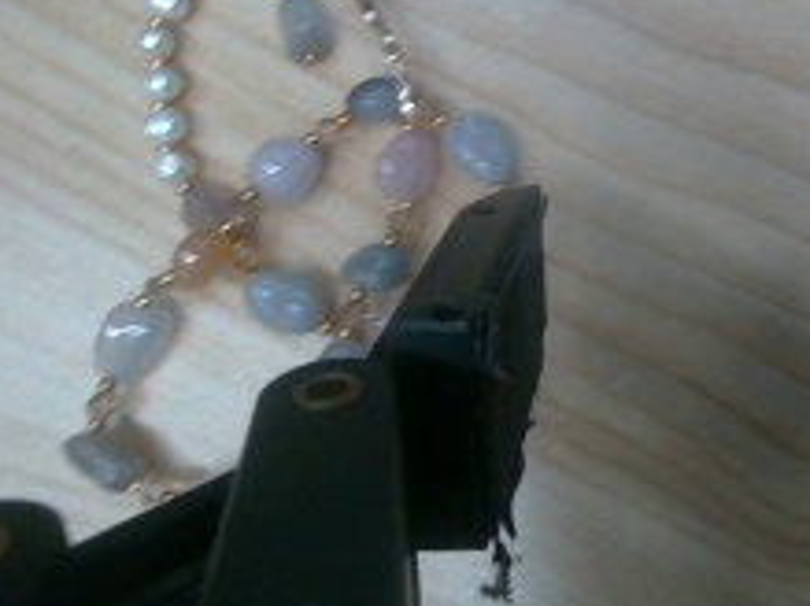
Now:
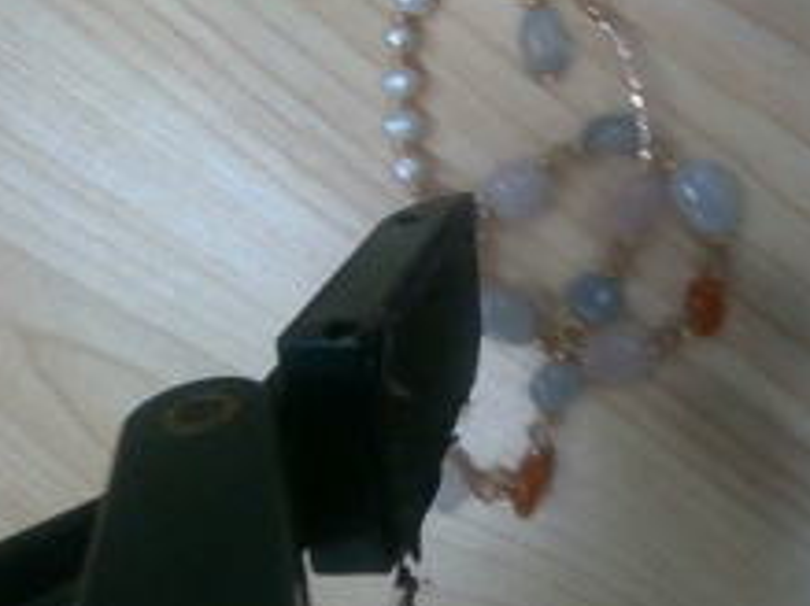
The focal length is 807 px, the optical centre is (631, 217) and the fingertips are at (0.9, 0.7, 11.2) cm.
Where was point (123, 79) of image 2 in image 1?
out of view
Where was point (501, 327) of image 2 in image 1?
[285, 315]
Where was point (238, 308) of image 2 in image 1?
[5, 347]
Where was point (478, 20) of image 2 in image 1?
[241, 18]
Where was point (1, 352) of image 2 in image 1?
out of view
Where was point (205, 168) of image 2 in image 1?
out of view
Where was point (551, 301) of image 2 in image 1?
[329, 279]
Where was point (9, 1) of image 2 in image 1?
out of view
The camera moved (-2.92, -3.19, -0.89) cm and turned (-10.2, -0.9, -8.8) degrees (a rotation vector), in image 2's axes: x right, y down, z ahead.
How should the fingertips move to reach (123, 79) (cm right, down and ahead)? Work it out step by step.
Match in image 1: out of view, so can't triangulate
Depth by eye: about 13.2 cm
Right of the camera = (x - centre x) * depth / focal length = (123 - 631) * 13.2 / 807 = -8.3 cm
Down from the camera = (y - centre y) * depth / focal length = (79 - 217) * 13.2 / 807 = -2.3 cm
From the fingertips = (right, down, depth) - fingertips = (-8.3, -2.3, 13.2) - (0.9, 0.7, 11.2) = (-9.2, -3.0, 2.0) cm
Between the fingers? no
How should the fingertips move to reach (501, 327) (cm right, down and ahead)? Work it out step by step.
Match in image 1: (285, 315)
Lens distortion: small
Corrected for the turn = (285, 315) rotated by (10.2, 0.9, 8.8) degrees = (300, 118)
Parallax in y = 118 - 327 = -209 px
Pixels from centre = 118 - 217 = -99 px
Depth = (focal length * move down - pixels from centre * move ahead) / parallax = (807 * (-3.19) - (-99) * (-0.89)) / (-209) = (-2574.33 - 88.11) / (-209) = -2662.44 / (-209) = 12.7 cm
Right of the camera = (x - centre x) * depth / focal length = (501 - 631) * 12.7 / 807 = -2.0 cm
Down from the camera = (y - centre y) * depth / focal length = (327 - 217) * 12.7 / 807 = 1.7 cm
From the fingertips = (right, down, depth) - fingertips = (-2.0, 1.7, 12.7) - (0.9, 0.7, 11.2) = (-2.9, 1.0, 1.5) cm
Between the fingers? maybe
